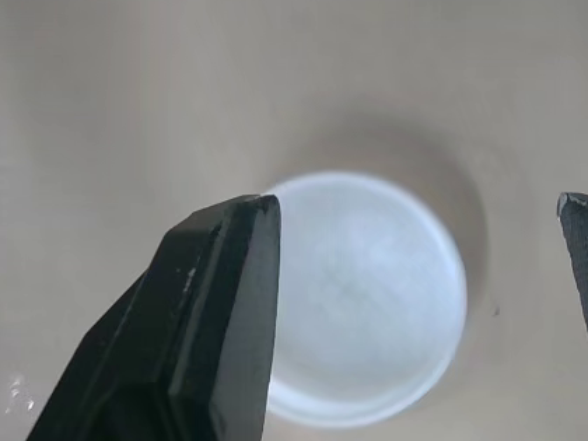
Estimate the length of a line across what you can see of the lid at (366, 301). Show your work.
Real span ~ 6.0 cm
Endpoints: (365, 175), (368, 422)
Span in pixels = sqrt((368 - 365)**2 + (422 - 175)**2) = 247 px
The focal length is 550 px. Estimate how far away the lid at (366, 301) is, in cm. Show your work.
Distance = focal length * real span / span in pixels = 550 * 6.0 / 247 = 13.4 cm
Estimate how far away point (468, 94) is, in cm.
13.6
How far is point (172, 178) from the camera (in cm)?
14.1
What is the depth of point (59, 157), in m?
0.143
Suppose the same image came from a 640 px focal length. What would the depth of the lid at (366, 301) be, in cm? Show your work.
Distance = focal length * real span / span in pixels = 640 * 6.0 / 247 = 15.5 cm
